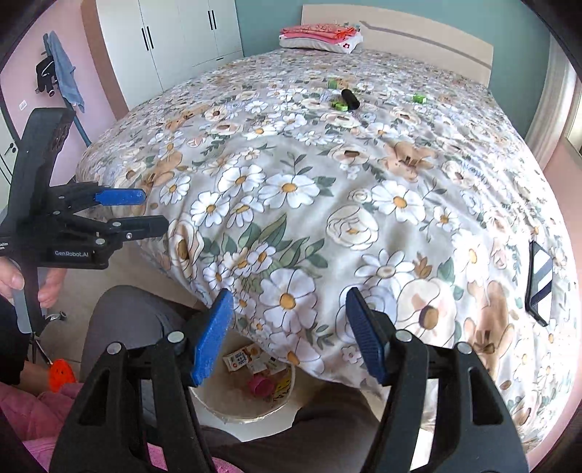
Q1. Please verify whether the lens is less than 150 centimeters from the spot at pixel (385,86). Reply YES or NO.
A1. YES.

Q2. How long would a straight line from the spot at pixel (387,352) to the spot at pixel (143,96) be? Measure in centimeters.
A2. The distance separating the spot at pixel (387,352) and the spot at pixel (143,96) is roughly 232.6 centimeters.

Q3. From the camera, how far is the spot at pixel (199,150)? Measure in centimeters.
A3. The distance between the lens and the spot at pixel (199,150) is 40.9 centimeters.

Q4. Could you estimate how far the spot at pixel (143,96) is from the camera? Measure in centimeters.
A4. The range from the camera to the spot at pixel (143,96) is 140.1 centimeters.

